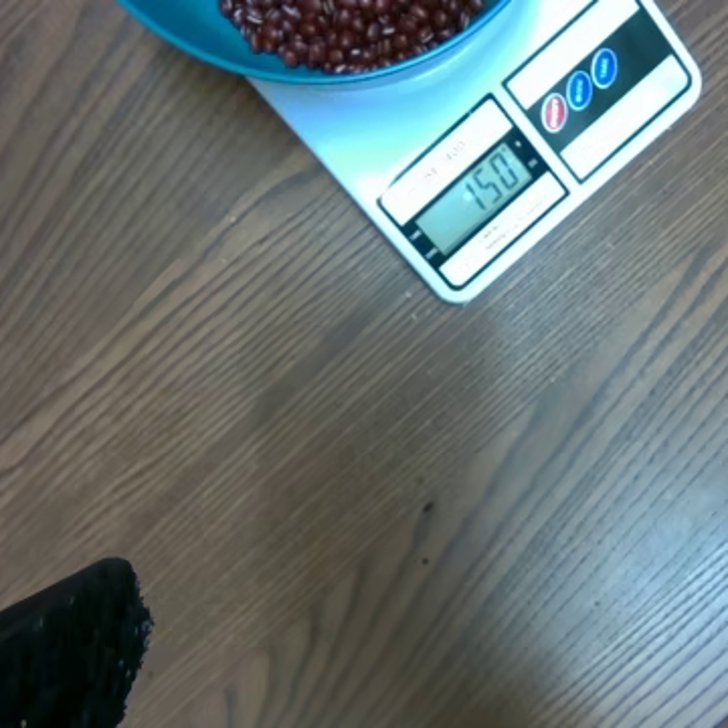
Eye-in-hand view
For this frame, decide whether the end effector is aligned with the white scale at (474, 144) to within 15 millimeters. Yes or no?
=> No.
Estimate how far from the lens the white scale at (474, 144) is. I need it in mm. No need to be exact. Digits only.
=> 285
